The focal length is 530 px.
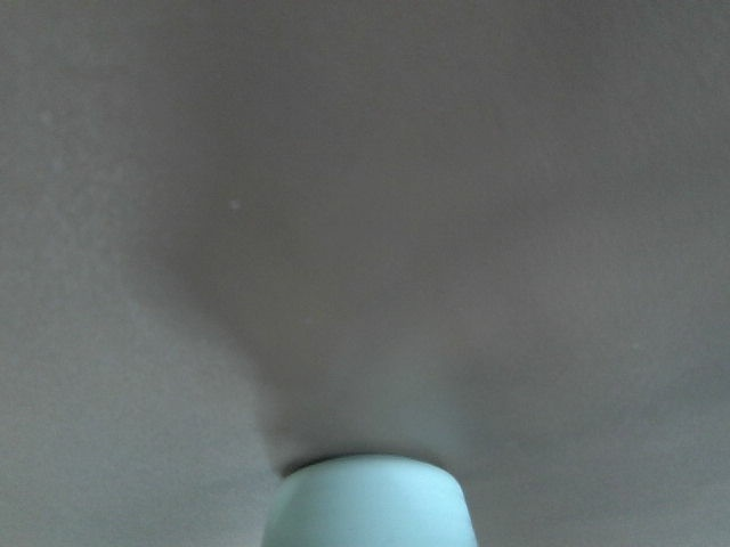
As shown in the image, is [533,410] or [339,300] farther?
[533,410]

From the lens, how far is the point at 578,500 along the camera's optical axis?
0.630 ft

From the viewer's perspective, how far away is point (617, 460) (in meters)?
0.16

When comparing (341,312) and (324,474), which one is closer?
(341,312)

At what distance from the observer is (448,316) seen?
94 millimetres

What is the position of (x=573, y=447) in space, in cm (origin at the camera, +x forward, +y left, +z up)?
(14.8, -5.8, -4.8)

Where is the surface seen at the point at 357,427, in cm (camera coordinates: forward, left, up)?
(13.0, 0.2, -3.7)

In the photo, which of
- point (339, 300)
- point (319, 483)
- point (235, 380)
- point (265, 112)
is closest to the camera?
point (265, 112)

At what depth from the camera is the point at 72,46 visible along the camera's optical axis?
2.09 inches

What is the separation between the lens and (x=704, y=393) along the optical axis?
12.3cm

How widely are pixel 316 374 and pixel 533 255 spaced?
2.00 inches

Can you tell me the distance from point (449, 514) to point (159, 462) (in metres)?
0.08

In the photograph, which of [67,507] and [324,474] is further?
[67,507]

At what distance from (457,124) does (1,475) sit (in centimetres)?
16.3

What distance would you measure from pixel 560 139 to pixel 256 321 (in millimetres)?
57

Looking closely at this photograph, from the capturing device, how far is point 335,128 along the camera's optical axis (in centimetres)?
6.2

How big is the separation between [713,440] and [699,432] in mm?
11

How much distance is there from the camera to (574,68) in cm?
5.7

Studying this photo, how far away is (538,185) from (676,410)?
93mm

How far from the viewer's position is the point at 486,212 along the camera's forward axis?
0.242 ft

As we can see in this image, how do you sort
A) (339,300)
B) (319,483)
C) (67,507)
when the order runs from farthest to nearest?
(67,507) > (319,483) > (339,300)

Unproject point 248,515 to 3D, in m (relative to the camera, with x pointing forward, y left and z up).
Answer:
(0.193, 0.043, -0.087)

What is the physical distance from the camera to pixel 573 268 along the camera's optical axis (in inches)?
3.32
